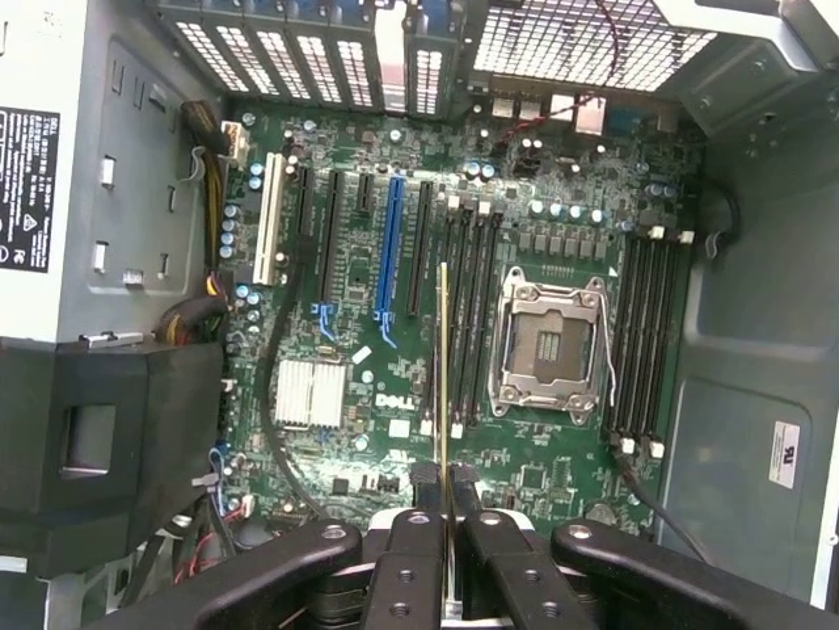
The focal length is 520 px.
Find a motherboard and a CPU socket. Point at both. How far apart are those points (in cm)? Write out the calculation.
Motherboard: at (557, 229), depth ≈ 35.4 cm
CPU socket: at (546, 340), depth ≈ 35.5 cm
Gap in the image plane ≈ 7.7 cm
Depth gap = 35.5 − 35.4 = 0.1 cm
Straight-line distance = √(gap in the image plane² + depth gap²) = √(7.7² + 0.1²) = 7.7 cm
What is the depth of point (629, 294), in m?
0.355
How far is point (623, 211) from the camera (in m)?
0.355
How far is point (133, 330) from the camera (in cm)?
26.7
